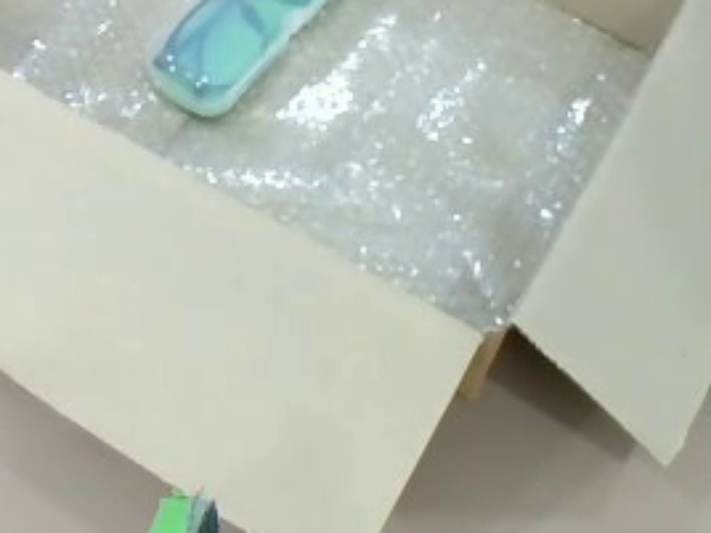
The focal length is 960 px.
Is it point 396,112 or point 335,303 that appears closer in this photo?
point 335,303

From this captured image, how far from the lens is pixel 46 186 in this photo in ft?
1.46

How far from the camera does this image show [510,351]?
49.9 centimetres

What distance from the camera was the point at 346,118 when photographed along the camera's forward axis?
0.55 meters

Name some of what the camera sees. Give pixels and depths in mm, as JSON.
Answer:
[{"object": "open cardboard box", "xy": [139, 351], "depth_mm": 432}]

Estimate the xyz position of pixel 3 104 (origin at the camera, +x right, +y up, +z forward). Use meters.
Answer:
(-0.175, 0.078, 0.452)

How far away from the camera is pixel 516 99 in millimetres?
550

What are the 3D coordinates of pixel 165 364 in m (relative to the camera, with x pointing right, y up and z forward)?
(-0.086, -0.044, 0.429)

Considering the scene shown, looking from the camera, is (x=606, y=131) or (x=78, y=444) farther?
(x=606, y=131)

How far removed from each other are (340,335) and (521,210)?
160 mm

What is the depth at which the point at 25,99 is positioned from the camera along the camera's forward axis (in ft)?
1.47

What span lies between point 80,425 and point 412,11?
1.021 ft

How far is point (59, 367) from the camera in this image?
1.453ft

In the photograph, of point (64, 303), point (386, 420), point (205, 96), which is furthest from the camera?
point (205, 96)

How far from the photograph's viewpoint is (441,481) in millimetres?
472

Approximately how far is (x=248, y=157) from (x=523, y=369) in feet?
0.63

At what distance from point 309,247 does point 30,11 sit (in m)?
0.27

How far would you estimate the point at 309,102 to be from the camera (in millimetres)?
550
